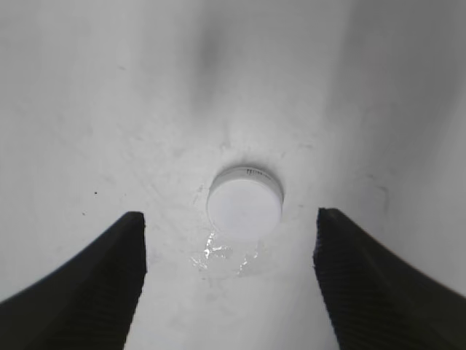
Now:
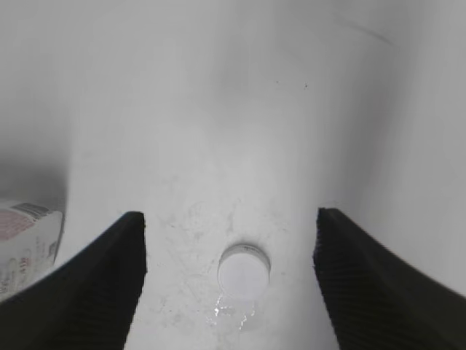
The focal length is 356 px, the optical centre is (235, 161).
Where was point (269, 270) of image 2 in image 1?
[281, 201]
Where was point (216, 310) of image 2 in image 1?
[207, 251]
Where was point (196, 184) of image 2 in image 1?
[171, 72]
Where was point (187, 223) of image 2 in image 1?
[161, 134]
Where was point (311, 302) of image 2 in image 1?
hidden
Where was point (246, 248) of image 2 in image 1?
[249, 171]
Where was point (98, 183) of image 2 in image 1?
[16, 68]
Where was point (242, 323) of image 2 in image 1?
[242, 267]
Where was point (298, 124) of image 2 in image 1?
out of view
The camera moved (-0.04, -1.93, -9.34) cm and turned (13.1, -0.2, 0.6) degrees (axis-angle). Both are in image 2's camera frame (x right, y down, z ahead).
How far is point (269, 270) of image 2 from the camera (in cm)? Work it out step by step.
Same point in image 1: (281, 201)
Lens distortion: small
With the camera's turn undone = (281, 201) rotated by (-13.1, 0.2, -0.6) degrees = (286, 287)
Parallax in x = 286 - 269 = 17 px
Pixels from centre = 286 - 235 = 51 px
Depth = (focal length × move right - pixels from centre × move ahead) / parallax = (356 × (-0.04) - 51 × (-9.34)) / 17 = (-14.24 - (-476.34)) / 17 = 462.1 / 17 = 27.2 cm
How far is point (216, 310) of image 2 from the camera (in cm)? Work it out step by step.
Same point in image 1: (207, 251)
Lens distortion: small
With the camera's turn undone = (207, 251) rotated by (-13.1, 0.2, -0.6) degrees = (207, 345)
Parallax in y = 345 - 310 = 35 px
Pixels from centre = 345 - 161 = 184 px
Depth = (focal length × move down - pixels from centre × move ahead) / parallax = (356 × (-1.93) - 184 × (-9.34)) / 35 = (-687.08 - (-1718.56)) / 35 = 1031.48 / 35 = 29.5 cm
